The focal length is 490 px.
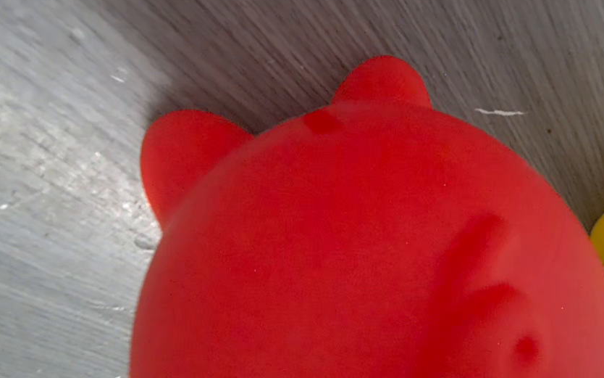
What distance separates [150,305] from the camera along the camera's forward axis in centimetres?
8.6

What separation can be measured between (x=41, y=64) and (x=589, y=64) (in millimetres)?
175

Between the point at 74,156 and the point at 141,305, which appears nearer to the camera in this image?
the point at 141,305

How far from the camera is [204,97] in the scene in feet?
0.451

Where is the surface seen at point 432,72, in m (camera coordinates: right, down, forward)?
(0.043, -0.036, 0.152)

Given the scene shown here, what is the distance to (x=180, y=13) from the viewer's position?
0.404 ft

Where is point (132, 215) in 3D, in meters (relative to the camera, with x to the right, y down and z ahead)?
(-0.048, 0.007, 0.153)

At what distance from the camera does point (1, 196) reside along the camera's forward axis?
0.139 metres

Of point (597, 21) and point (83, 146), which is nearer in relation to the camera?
point (83, 146)

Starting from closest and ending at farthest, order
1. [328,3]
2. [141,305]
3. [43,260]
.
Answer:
[141,305]
[328,3]
[43,260]

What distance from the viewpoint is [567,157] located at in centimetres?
19.6

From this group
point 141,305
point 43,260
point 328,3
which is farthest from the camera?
point 43,260

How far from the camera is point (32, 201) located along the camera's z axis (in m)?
0.142

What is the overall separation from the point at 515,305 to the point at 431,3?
9.7 centimetres

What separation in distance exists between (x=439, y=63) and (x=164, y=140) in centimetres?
8.6

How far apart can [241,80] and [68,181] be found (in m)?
0.053

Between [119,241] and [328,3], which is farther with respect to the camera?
[119,241]

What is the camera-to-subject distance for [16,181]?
0.451ft

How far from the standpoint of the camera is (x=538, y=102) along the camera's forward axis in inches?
6.81

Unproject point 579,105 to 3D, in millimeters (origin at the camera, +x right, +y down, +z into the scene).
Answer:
(112, -31, 180)

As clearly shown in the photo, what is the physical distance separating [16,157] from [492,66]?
0.141m

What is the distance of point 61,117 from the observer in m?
0.131

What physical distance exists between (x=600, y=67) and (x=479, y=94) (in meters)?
0.055
